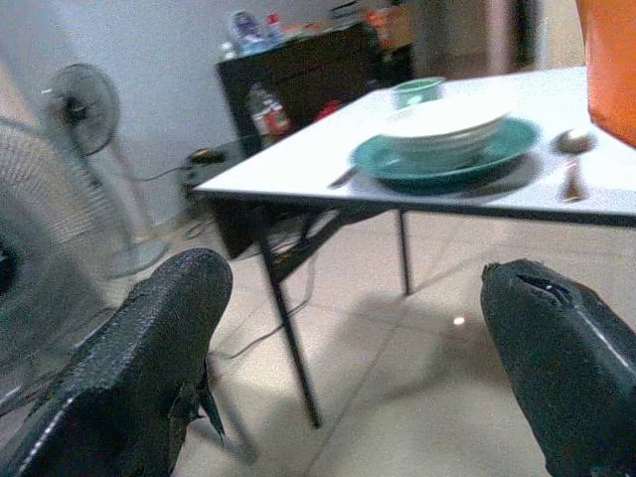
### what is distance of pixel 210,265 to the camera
roughly 3.5 inches

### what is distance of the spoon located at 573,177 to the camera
roughly 16.4 inches

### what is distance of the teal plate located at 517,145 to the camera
roughly 18.5 inches

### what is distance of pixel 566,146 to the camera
roughly 18.5 inches

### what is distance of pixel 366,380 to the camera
roughly 40.9 inches

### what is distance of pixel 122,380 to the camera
roughly 2.2 inches

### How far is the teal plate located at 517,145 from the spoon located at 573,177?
roughly 3.0 inches

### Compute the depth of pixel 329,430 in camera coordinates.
roughly 37.2 inches

